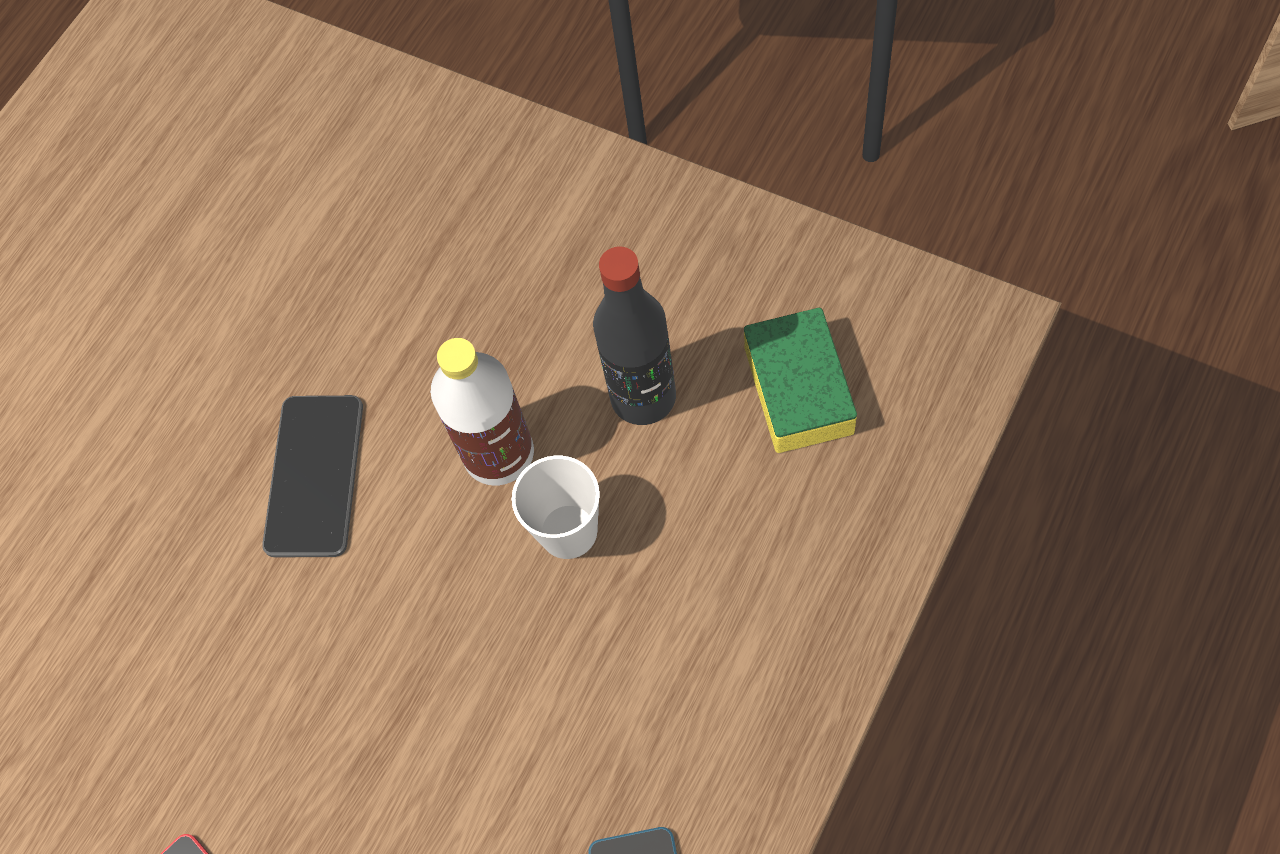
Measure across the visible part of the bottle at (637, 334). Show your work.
Physical size ≈ 5.8 cm
Edges: (596, 341), (667, 330)
Apparent size = √((667 - 596)² + (341 - 330)²) = 72 px
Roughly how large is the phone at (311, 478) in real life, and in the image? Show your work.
Physical size ≈ 15.2 cm
Edges: (303, 556), (321, 396)
Apparent size = √((321 - 303)² + (556 - 396)²) = 161 px
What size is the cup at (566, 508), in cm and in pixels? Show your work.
Physical size ≈ 8.1 cm
Edges: (526, 467), (595, 537)
Apparent size = √((595 - 526)² + (537 - 467)²) = 98 px
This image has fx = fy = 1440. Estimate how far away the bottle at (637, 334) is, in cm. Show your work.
Depth = focal length · physical size / apparent size = 1440 · 5.8 / 72 = 116.0 cm
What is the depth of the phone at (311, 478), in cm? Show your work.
Depth = focal length · physical size / apparent size = 1440 · 15.2 / 161 = 136.0 cm
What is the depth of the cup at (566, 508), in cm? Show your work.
Depth = focal length · physical size / apparent size = 1440 · 8.1 / 98 = 119.0 cm
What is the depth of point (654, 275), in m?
1.36
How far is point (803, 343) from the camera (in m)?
1.27
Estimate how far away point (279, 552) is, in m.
1.26
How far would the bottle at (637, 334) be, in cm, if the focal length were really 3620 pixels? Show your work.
Depth = focal length · physical size / apparent size = 3620 · 5.8 / 72 = 291.6 cm
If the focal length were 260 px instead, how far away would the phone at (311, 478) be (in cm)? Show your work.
Depth = focal length · physical size / apparent size = 260 · 15.2 / 161 = 24.5 cm
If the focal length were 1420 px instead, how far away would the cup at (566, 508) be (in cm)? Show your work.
Depth = focal length · physical size / apparent size = 1420 · 8.1 / 98 = 117.4 cm
